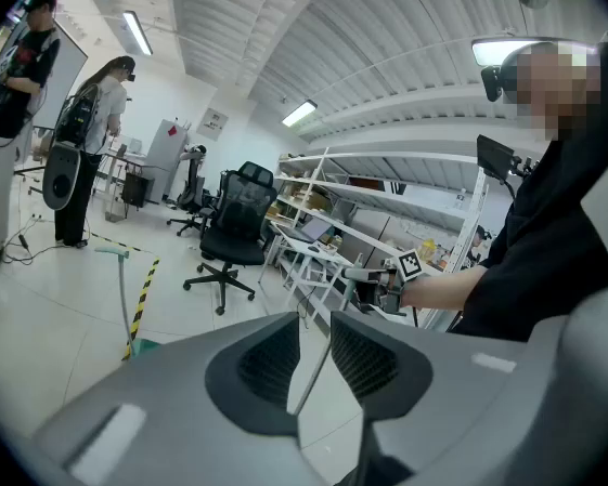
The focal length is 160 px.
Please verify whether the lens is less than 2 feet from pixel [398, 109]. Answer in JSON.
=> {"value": false}
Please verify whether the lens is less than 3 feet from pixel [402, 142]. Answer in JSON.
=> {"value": false}
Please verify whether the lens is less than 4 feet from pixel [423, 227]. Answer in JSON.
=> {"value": false}
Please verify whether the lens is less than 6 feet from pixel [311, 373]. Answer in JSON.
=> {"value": true}
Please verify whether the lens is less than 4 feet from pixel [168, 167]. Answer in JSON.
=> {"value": false}
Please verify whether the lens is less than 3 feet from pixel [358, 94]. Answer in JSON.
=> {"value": false}
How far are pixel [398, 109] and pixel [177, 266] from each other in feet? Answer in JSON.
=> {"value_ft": 10.8}
